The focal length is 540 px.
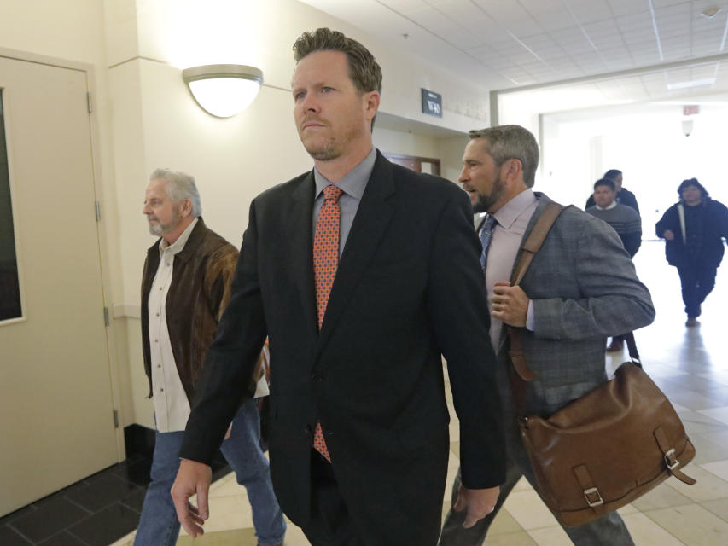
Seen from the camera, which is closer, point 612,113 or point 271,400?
point 271,400

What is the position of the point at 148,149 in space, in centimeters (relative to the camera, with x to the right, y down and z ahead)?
(-127, -73, 323)

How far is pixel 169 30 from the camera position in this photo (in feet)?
11.0

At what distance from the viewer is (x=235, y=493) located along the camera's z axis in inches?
120

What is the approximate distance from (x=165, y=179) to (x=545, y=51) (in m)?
5.77

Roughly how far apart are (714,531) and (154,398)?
97.8 inches

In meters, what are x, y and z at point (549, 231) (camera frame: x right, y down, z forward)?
(0.55, -0.12, 1.59)

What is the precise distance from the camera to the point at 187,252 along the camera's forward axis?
6.95ft

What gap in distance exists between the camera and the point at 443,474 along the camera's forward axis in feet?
3.85

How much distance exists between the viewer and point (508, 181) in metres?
1.76

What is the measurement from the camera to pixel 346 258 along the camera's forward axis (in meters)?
1.09

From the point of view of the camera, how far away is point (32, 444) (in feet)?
9.90

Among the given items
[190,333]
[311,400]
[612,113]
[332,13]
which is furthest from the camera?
[612,113]

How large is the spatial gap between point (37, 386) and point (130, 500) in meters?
0.82

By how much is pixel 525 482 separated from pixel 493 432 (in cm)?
211

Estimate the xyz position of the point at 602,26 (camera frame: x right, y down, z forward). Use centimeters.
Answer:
(254, -263, 568)

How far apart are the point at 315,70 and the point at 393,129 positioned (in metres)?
6.04

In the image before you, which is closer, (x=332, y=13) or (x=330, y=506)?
(x=330, y=506)

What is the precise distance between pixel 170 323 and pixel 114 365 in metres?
1.65

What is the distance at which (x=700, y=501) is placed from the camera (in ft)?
8.68

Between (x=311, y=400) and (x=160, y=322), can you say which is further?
(x=160, y=322)

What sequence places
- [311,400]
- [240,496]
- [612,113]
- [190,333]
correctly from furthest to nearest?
[612,113]
[240,496]
[190,333]
[311,400]

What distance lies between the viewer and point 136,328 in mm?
3432
